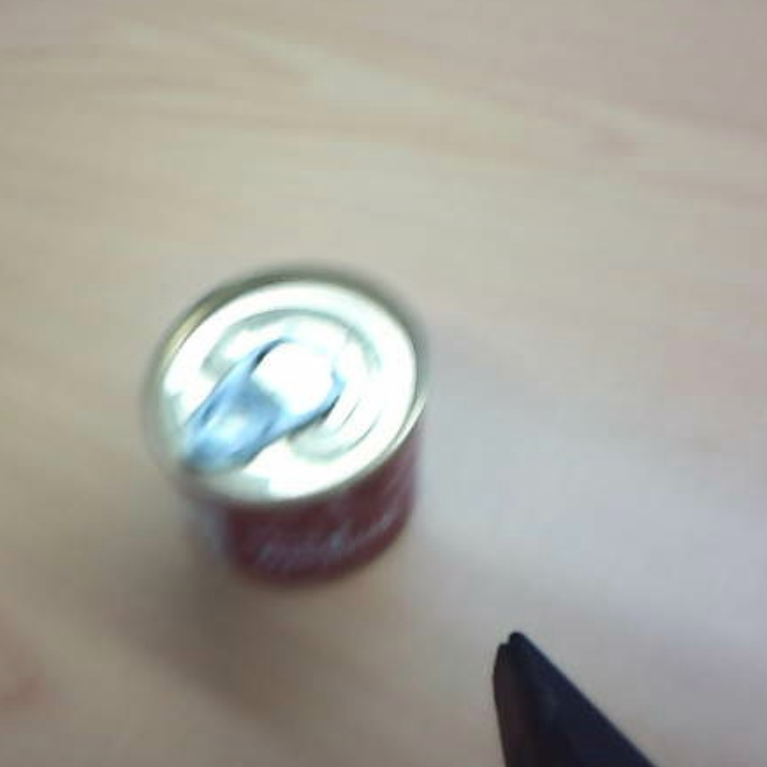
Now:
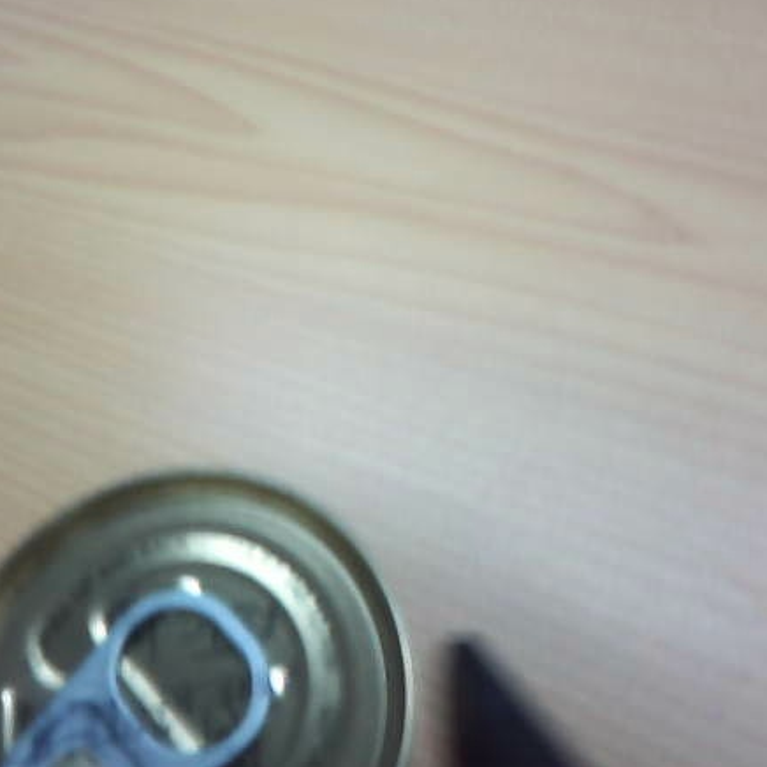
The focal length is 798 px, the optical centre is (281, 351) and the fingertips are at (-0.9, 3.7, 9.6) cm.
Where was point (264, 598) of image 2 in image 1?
[337, 338]
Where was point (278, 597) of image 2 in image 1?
[346, 337]
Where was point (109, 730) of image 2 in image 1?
[247, 400]
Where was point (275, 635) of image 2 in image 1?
[344, 356]
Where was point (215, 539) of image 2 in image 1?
[307, 309]
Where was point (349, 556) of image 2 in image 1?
[389, 319]
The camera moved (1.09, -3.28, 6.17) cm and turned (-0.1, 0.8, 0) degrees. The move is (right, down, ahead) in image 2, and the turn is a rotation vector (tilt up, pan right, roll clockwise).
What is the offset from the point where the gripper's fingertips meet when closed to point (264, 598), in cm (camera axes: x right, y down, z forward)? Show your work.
In image 1: (337, 338)
Lens distortion: small
Without the rotation = (337, 338) rotated by (0.1, -0.8, 0) degrees = (326, 337)
Shift in y = 337 - 598 = -261 px
Pixels from centre = 337 - 351 = -14 px
Depth = (focal length · move down - pixels from centre · move ahead) / shift = (798 · (-3.28) - (-14) · 6.17) / (-261) = (-2617.44 - (-86.38)) / (-261) = -2531.06 / (-261) = 9.7 cm
Right of the camera = (x - centre x) · depth / focal length = (264 - 281) · 9.7 / 798 = -0.2 cm
Down from the camera = (y - centre y) · depth / focal length = (598 - 351) · 9.7 / 798 = 3.0 cm
Offset = (right, down, depth) - fingertips = (-0.2, 3.0, 9.7) - (-0.9, 3.7, 9.6) = (0.7, -0.7, 0.1) cm
Would closing now pinch that exact spot? yes
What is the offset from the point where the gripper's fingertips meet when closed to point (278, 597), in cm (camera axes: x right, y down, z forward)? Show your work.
In image 1: (346, 337)
Lens distortion: small
Without the rotation = (346, 337) rotated by (0.1, -0.8, 0) degrees = (335, 336)
Shift in y = 336 - 597 = -261 px
Pixels from centre = 336 - 351 = -15 px
Depth = (focal length · move down - pixels from centre · move ahead) / shift = (798 · (-3.28) - (-15) · 6.17) / (-261) = (-2617.44 - (-92.55)) / (-261) = -2524.89 / (-261) = 9.7 cm
Right of the camera = (x - centre x) · depth / focal length = (278 - 281) · 9.7 / 798 = 0.0 cm
Down from the camera = (y - centre y) · depth / focal length = (597 - 351) · 9.7 / 798 = 3.0 cm
Offset = (right, down, depth) - fingertips = (0.0, 3.0, 9.7) - (-0.9, 3.7, 9.6) = (0.9, -0.7, 0.1) cm
Would closing now pinch that exact spot? maybe
